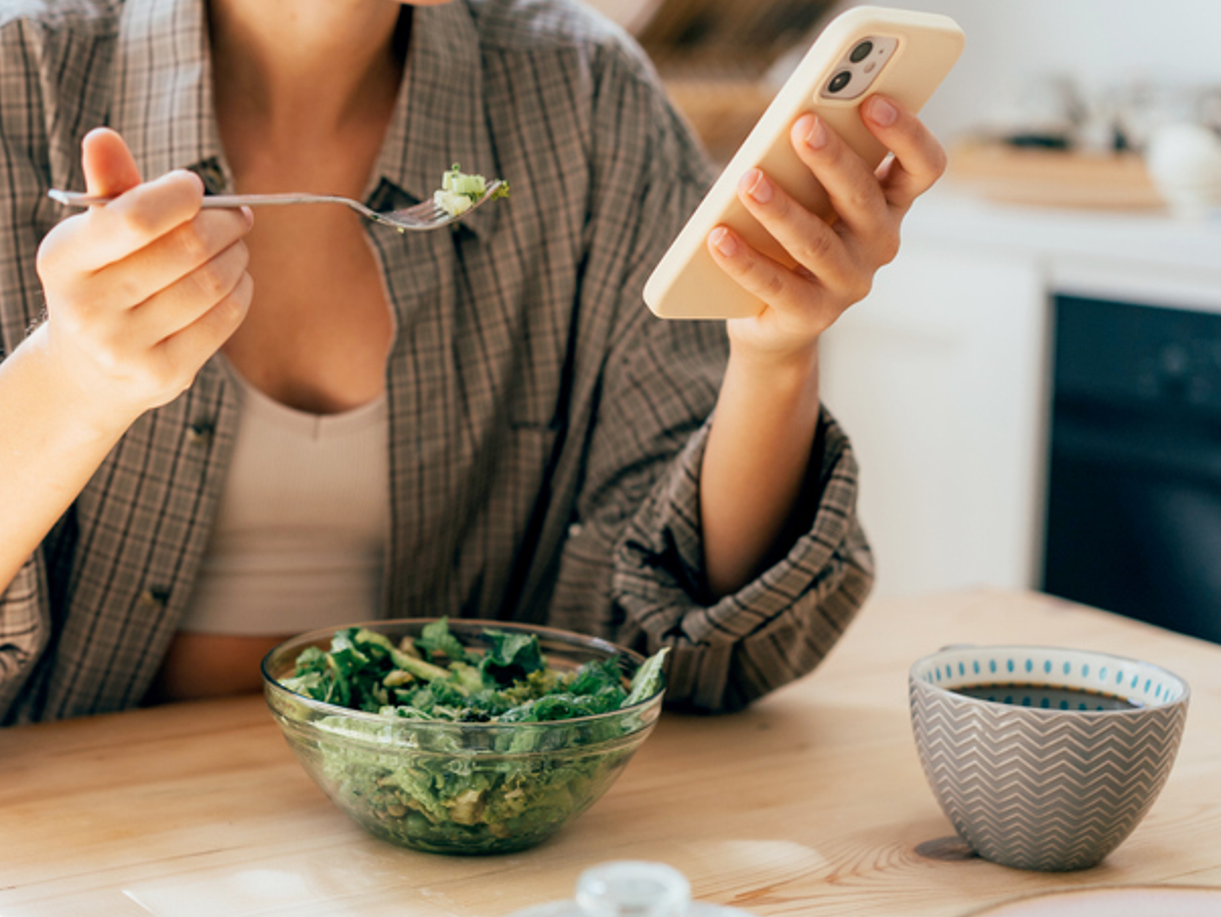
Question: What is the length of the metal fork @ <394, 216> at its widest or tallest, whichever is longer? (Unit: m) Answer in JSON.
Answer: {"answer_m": 0.200}

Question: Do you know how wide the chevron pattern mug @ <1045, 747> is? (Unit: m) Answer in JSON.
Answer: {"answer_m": 0.098}

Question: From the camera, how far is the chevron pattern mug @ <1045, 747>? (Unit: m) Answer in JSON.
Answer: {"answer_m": 0.810}

